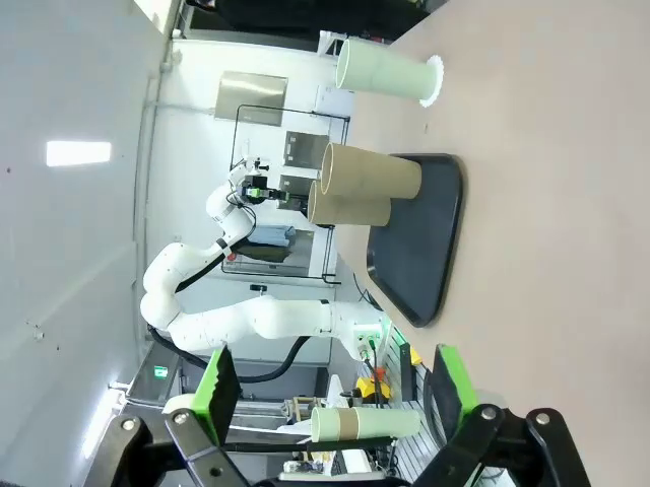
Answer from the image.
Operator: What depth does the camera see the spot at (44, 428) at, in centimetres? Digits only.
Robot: 198.6
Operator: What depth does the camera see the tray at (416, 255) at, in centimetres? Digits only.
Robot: 58.9
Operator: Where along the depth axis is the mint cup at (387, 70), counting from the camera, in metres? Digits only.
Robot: 0.532
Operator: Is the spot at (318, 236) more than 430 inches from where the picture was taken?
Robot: No
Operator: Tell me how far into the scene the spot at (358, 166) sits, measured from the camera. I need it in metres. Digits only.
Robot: 0.561
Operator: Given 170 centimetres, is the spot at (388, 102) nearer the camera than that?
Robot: Yes
